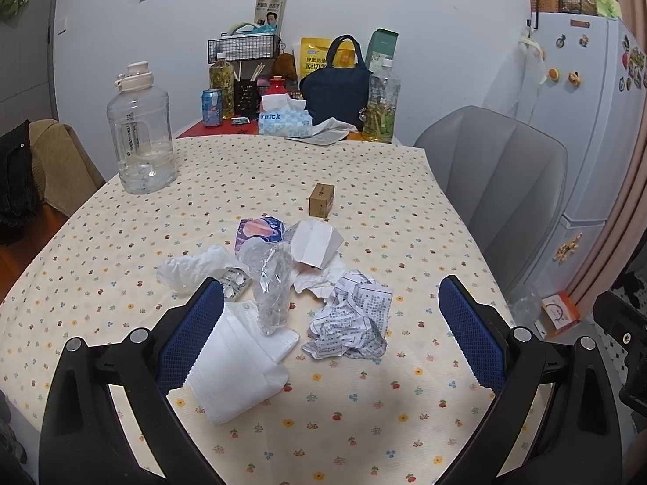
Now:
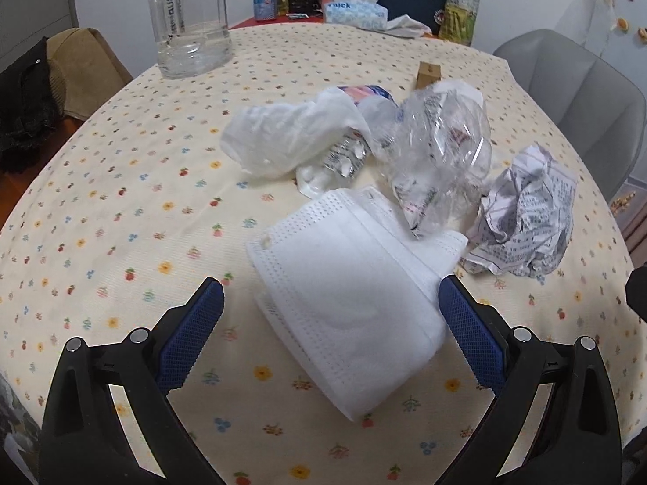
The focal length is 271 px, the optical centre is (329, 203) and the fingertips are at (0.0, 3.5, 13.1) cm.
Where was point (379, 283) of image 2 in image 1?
[234, 367]
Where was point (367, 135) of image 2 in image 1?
[244, 268]
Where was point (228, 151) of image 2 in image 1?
[161, 279]
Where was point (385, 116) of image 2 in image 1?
[258, 253]
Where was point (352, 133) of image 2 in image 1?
[233, 269]
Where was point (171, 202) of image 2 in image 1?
[132, 304]
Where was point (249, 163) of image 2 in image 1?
[174, 287]
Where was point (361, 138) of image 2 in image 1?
[240, 271]
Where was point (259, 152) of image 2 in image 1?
[178, 281]
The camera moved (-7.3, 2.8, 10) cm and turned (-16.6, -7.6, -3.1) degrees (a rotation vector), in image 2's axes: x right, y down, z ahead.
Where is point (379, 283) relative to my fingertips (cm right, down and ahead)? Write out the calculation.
In image 1: (234, 367)
Lens distortion: too large to triangulate
Depth by eye ~ 11.1 cm
Right of the camera = (x - centre x) * depth / focal length = (379 - 329) * 11.1 / 271 = 2.0 cm
Down from the camera = (y - centre y) * depth / focal length = (283 - 203) * 11.1 / 271 = 3.3 cm
From the fingertips = (right, down, depth) - fingertips = (2.0, 3.3, 11.1) - (0.0, 3.5, 13.1) = (2.0, -0.2, -2.0) cm
Between the fingers? maybe
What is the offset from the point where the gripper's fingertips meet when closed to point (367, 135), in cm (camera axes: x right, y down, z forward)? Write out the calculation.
In image 1: (244, 268)
Lens distortion: too large to triangulate
Depth by eye ~ 15.7 cm
Right of the camera ~ 2.3 cm
Down from the camera ~ -4.1 cm
From the fingertips = (right, down, depth) - fingertips = (2.3, -4.1, 15.7) - (0.0, 3.5, 13.1) = (2.3, -7.6, 2.6) cm
Between the fingers? no
